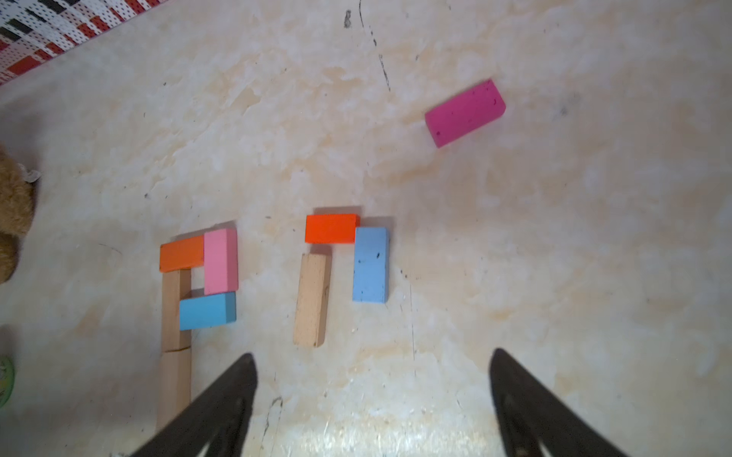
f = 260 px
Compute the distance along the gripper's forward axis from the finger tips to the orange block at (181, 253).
Approx. 168 mm
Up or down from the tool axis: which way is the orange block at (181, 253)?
Down
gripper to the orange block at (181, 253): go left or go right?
Left
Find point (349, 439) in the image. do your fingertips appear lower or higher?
Higher
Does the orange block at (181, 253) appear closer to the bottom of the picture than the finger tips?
No
